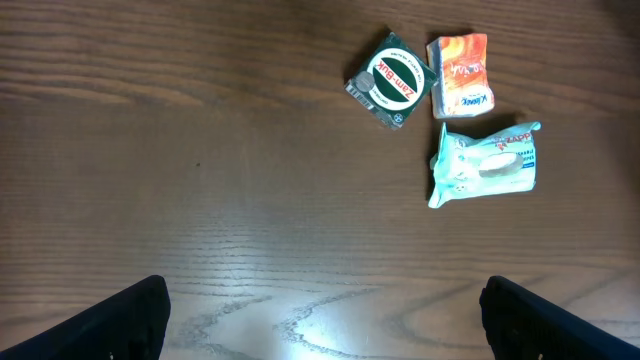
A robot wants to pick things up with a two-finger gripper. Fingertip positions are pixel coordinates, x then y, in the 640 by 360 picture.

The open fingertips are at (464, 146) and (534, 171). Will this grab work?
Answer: No

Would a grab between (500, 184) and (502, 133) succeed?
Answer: No

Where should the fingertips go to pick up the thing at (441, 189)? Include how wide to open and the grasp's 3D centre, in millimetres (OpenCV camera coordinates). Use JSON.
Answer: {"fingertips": [[476, 124], [478, 204]], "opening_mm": 82, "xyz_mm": [157, -16, 328]}

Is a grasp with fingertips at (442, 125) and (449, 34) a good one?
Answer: Yes

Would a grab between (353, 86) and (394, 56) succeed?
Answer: No

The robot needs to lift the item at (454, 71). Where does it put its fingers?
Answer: [[427, 39], [455, 126]]

